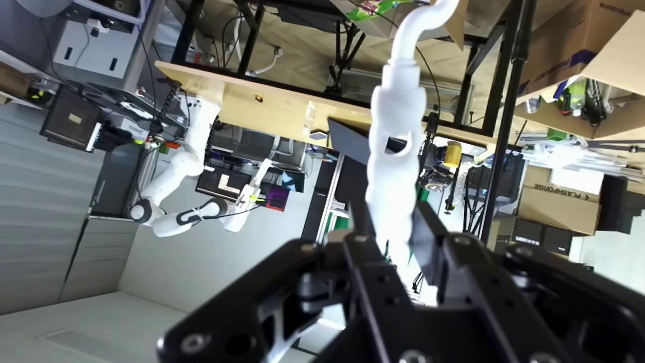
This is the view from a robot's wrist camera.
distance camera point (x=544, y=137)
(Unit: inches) Roughly 117.8 in.
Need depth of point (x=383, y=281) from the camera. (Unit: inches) Roughly 3.8 in.
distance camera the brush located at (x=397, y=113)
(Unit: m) Roughly 0.159 m.
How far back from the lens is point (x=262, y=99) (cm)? Roughly 165.2 cm.
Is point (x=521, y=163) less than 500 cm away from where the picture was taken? Yes.
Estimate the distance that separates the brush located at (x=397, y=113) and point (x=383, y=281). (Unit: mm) Roughly 85 mm.
